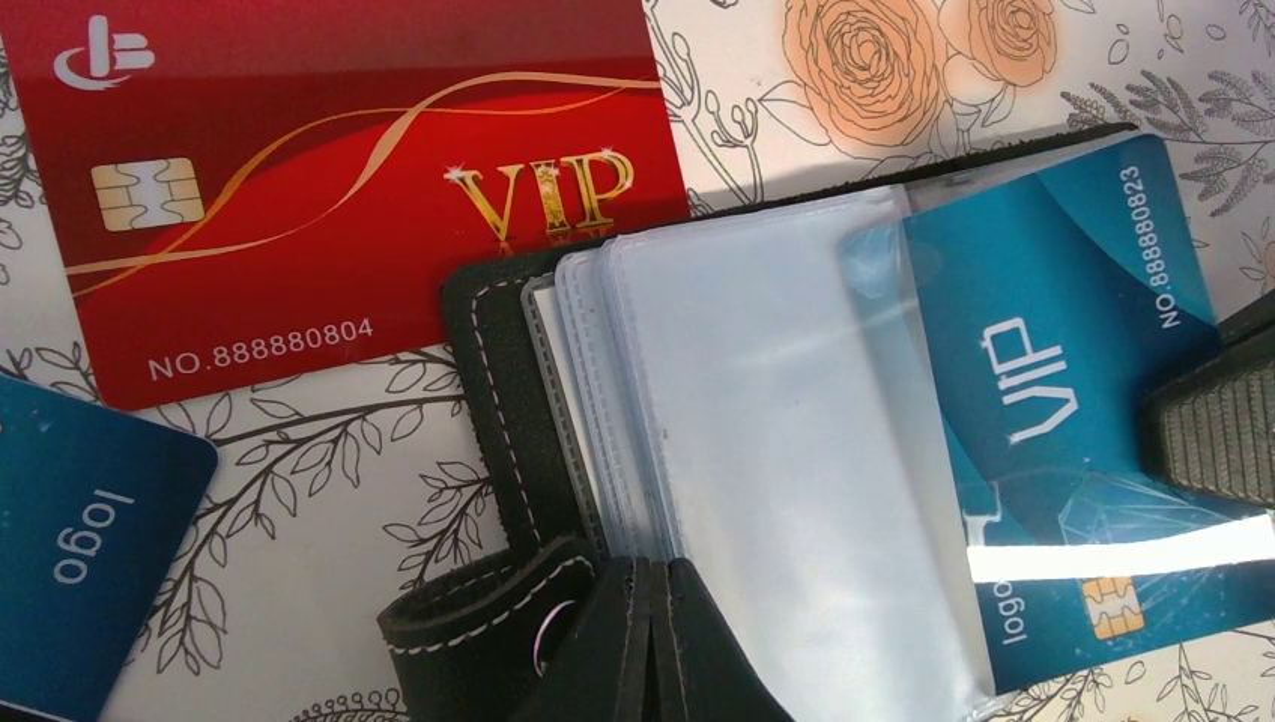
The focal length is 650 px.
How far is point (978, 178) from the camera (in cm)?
12.6
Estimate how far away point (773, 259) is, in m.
0.100
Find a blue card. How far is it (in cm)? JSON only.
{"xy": [104, 474], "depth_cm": 7.9}
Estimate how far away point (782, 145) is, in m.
0.117
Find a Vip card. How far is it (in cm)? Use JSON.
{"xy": [298, 154], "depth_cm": 8.9}
